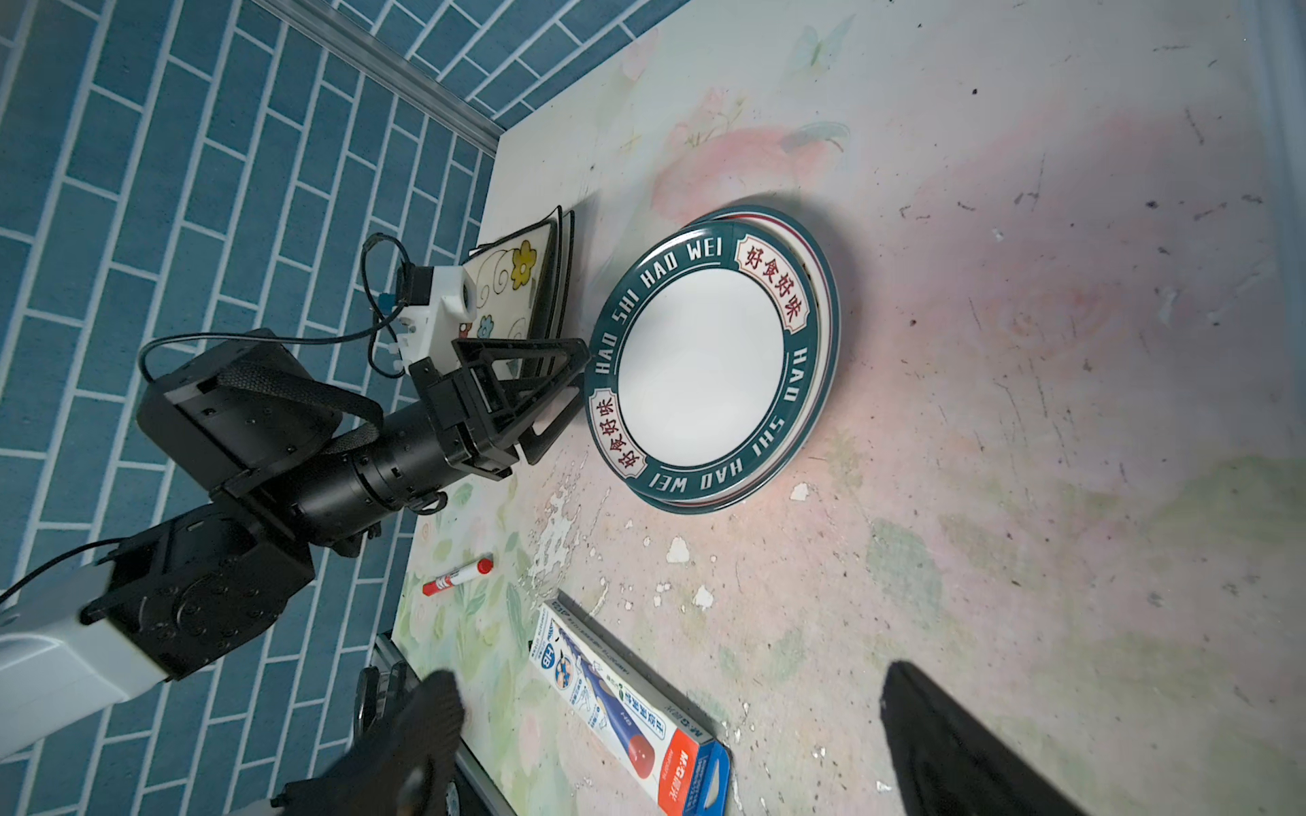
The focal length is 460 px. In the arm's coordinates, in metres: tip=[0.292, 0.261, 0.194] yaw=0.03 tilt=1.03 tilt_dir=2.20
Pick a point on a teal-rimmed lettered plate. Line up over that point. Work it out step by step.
Teal-rimmed lettered plate: at (705, 347)
Where the gripper would land: (919, 629)
Error right in the image ≈ -0.108 m
Error up in the image ≈ 0.174 m
Image right, in the arm's axes = (cos(yaw), sin(yaw)) = (cos(0.03), sin(0.03)) = (1.000, 0.030)
Image up, in the arm's axes = (-sin(yaw), cos(yaw)) = (-0.030, 1.000)
Move = error right · image right + error up · image up = -0.108 · (1.000, 0.030) + 0.174 · (-0.030, 1.000) = (-0.113, 0.171) m
Goal = tip + move = (0.292, 0.261) + (-0.113, 0.171) = (0.179, 0.432) m
Length of the move = √((-0.113)² + 0.171²) = 0.205 m
Lined up already (within 0.02 m)? 0.205 ≥ 0.02, so no
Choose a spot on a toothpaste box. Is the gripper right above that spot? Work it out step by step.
Toothpaste box: at (668, 752)
Where the gripper would land: (919, 629)
Error right in the image ≈ -0.151 m
Error up in the image ≈ -0.072 m
Image right, in the arm's axes = (cos(yaw), sin(yaw)) = (cos(0.03), sin(0.03)) = (1.000, 0.030)
Image up, in the arm's axes = (-sin(yaw), cos(yaw)) = (-0.030, 1.000)
Move = error right · image right + error up · image up = -0.151 · (1.000, 0.030) + (-0.072) · (-0.030, 1.000) = (-0.149, -0.077) m
Goal = tip + move = (0.292, 0.261) + (-0.149, -0.077) = (0.143, 0.184) m
Length of the move = √((-0.149)² + (-0.077)²) = 0.168 m
Lined up (within 0.02 m)? 0.168 ≥ 0.02, so no
